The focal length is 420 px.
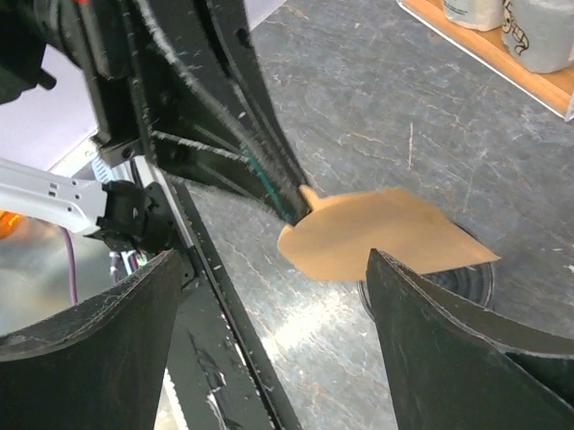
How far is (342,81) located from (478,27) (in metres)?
0.19

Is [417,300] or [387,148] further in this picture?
[387,148]

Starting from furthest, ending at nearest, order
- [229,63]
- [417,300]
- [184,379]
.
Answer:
[184,379] → [229,63] → [417,300]

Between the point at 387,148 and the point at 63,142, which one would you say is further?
the point at 63,142

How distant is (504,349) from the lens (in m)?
0.07

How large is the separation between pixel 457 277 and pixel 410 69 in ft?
1.11

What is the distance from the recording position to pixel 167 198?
0.69 meters

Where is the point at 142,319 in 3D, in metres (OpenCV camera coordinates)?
(-0.037, 0.026, 0.105)

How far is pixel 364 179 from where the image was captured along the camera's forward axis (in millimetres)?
566

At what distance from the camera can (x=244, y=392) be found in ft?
1.78

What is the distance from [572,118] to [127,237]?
0.57 metres

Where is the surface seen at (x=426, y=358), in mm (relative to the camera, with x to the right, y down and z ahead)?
(30, 31, 91)

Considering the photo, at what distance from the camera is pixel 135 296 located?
3.97 inches

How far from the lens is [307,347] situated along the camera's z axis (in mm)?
528

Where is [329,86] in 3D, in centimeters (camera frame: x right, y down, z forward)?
(6.4, -19.7, 63.5)

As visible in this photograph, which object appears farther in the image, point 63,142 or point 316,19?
point 63,142

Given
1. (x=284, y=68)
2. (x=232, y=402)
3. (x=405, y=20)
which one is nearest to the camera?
(x=232, y=402)

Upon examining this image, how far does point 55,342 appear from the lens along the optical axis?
0.236 feet

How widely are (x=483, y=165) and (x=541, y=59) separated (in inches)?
5.24

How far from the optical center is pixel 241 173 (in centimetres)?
18.7

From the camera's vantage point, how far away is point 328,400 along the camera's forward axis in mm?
499

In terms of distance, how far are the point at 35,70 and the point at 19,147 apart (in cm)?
64.5

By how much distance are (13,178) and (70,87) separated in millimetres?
344
